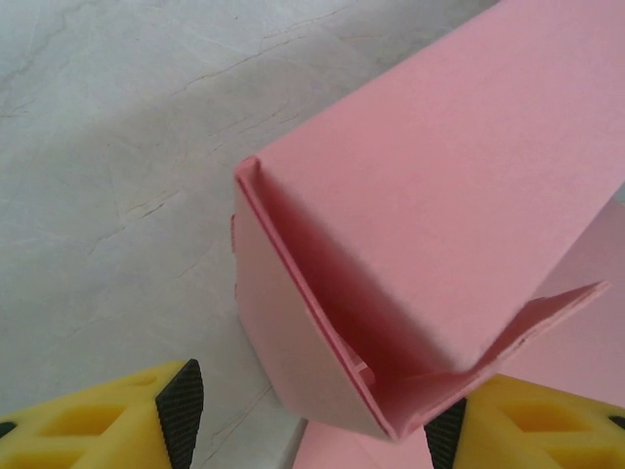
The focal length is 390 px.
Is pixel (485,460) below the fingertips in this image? yes
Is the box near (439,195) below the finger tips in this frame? no
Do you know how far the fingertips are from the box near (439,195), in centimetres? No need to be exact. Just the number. 6
